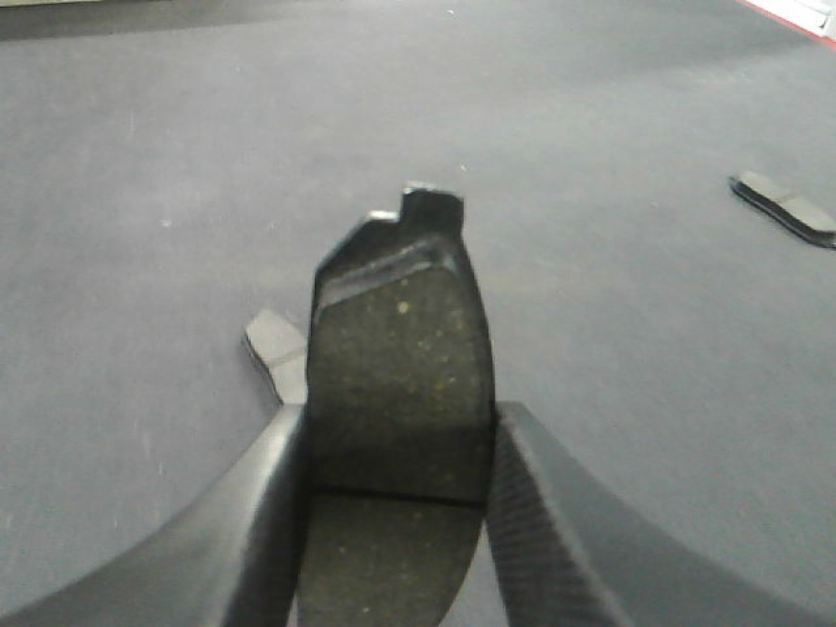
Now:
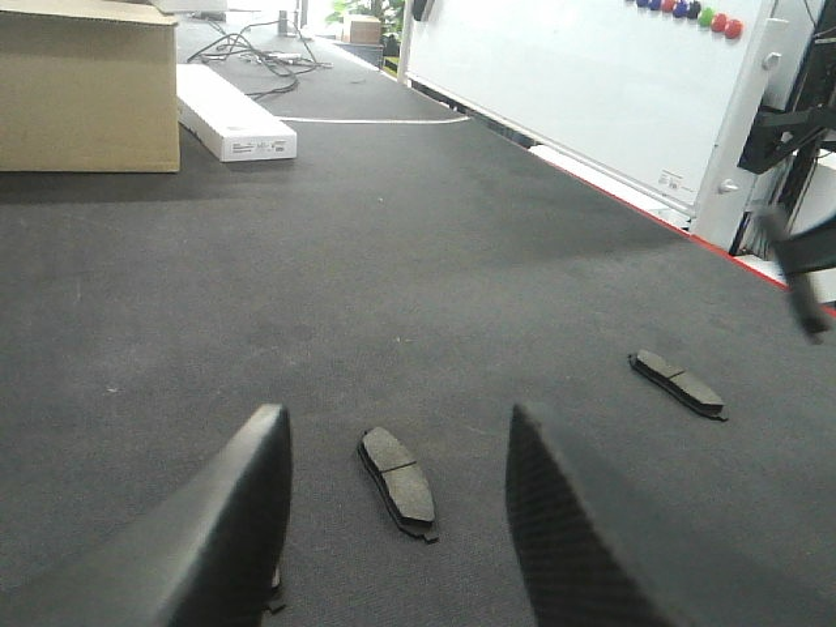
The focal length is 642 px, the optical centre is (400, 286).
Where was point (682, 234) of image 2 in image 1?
[811, 36]
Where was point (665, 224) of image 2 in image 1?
[792, 24]
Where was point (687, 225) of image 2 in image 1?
[822, 23]
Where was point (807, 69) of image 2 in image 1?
out of view
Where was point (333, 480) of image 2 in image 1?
hidden
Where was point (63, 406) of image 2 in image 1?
[119, 240]
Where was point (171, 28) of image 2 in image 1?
out of view
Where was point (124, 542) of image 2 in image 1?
on the gripper
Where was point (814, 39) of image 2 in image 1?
out of view
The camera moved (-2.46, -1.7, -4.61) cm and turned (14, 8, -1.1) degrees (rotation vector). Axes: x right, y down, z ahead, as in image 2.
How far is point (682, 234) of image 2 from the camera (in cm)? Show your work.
In image 1: (811, 36)
Lens distortion: small
Without the rotation = (811, 36) rotated by (-14, -8, 1.1) degrees = (678, 221)
Disparity in y = 221 - 234 = -13 px
Pixels from centre = 221 - 286 = -65 px
Depth = (focal length · move down - pixels from centre · move ahead) / disparity = (642 · (-1.7) - (-65) · (-4.61)) / (-13) = (-1091.4 - 299.65) / (-13) = -1391.05 / (-13) = 107.0 cm
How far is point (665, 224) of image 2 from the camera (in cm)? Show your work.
In image 1: (792, 24)
Lens distortion: small
Without the rotation = (792, 24) rotated by (-14, -8, 1.1) degrees = (661, 211)
Disparity in y = 211 - 224 = -13 px
Pixels from centre = 211 - 286 = -75 px
Depth = (focal length · move down - pixels from centre · move ahead) / disparity = (642 · (-1.7) - (-75) · (-4.61)) / (-13) = (-1091.4 - 345.75) / (-13) = -1437.15 / (-13) = 110.6 cm
